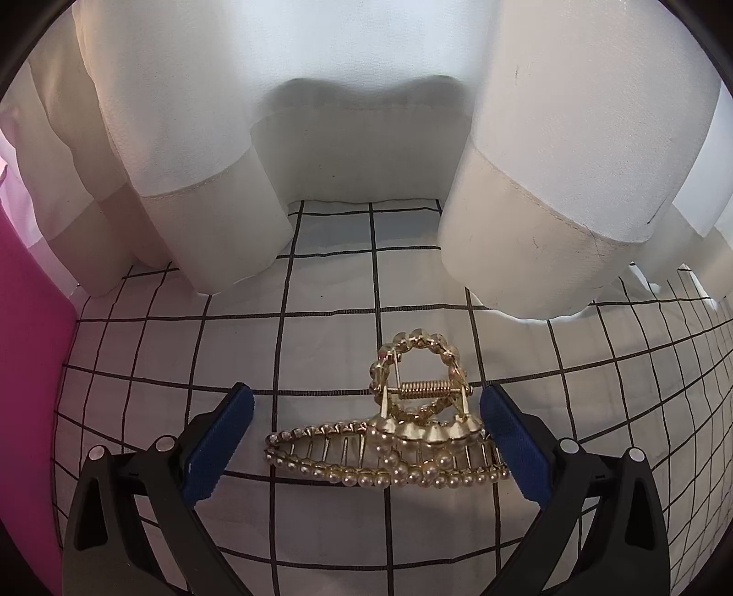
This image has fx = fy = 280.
The actual distance between the spot at pixel (429, 494) and the spot at pixel (366, 134) is close to eighteen centimetres.
The vector from the spot at pixel (221, 437) to the spot at pixel (206, 317) has a length of eight centimetres.
The distance from the camera to the spot at pixel (221, 437) is eight centimetres.
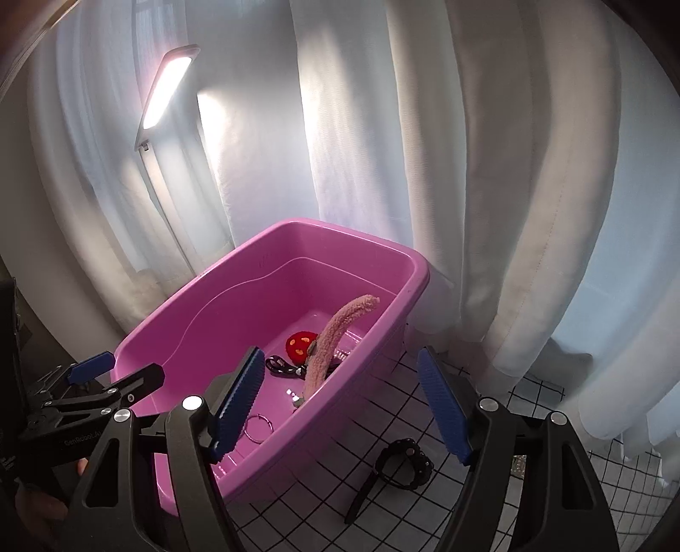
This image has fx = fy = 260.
The actual distance between the spot at pixel (352, 330) and the spot at pixel (246, 488) is close to thirty-three centimetres.
The vector from the spot at pixel (403, 71) to the spot at pixel (440, 104) has a length of four centimetres.
The distance from the camera to the spot at pixel (385, 272) is thirty-two centimetres.
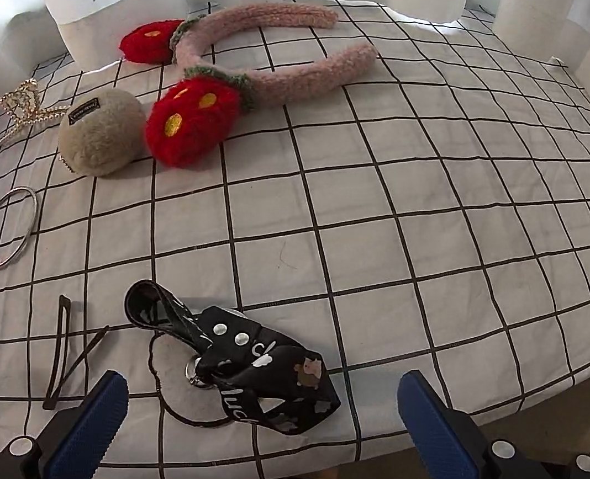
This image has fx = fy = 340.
The actual distance between the spot at pixel (238, 288) and the spot at pixel (30, 99) is close to twenty-eight centimetres.
The vector from the spot at pixel (315, 366) to the spot at pixel (536, 311) has a length of fourteen centimetres.
The distance from the camera to the spot at pixel (315, 366) is thirteen centimetres.
